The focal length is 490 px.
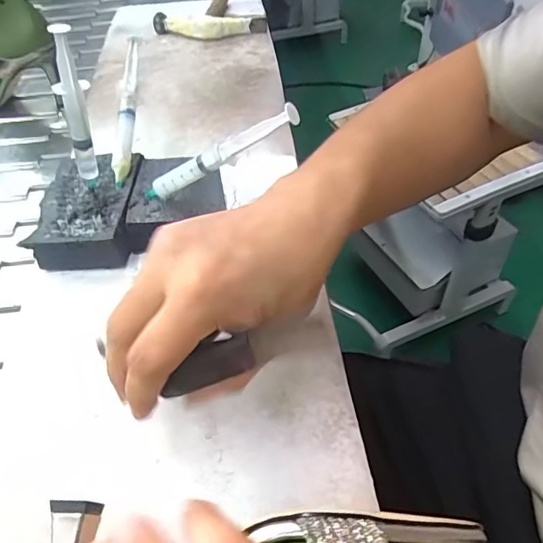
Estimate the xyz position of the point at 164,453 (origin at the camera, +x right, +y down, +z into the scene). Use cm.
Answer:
(-6.9, 11.7, 31.2)

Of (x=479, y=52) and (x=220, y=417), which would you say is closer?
(x=220, y=417)

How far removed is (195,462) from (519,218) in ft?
4.666

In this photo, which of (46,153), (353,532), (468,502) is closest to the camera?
(353,532)

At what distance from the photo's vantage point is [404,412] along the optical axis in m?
0.507

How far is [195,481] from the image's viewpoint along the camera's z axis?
29.9cm

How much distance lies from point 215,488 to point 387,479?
0.257 meters

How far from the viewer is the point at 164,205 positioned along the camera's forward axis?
0.439 metres

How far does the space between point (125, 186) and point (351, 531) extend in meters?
0.347

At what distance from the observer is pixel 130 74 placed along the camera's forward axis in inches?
18.78

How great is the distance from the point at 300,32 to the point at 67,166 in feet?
6.940

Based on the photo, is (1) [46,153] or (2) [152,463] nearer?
(2) [152,463]

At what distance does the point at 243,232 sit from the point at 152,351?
0.076 meters

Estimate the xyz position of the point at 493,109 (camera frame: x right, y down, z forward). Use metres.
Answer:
(0.164, -0.120, 0.369)

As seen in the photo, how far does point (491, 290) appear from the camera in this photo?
47.78 inches

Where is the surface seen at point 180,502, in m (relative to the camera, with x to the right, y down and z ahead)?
(-0.055, 0.138, 0.290)

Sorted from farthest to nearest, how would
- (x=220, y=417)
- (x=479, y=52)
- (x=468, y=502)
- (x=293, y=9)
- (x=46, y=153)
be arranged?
(x=293, y=9) → (x=46, y=153) → (x=468, y=502) → (x=479, y=52) → (x=220, y=417)

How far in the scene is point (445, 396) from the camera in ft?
1.660

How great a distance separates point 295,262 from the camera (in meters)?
0.258

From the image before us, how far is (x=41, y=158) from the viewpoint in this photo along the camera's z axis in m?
0.650

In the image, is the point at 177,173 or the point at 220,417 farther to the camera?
the point at 177,173

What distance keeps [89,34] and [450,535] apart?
103.4 centimetres

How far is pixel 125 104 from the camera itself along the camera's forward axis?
47.5 centimetres
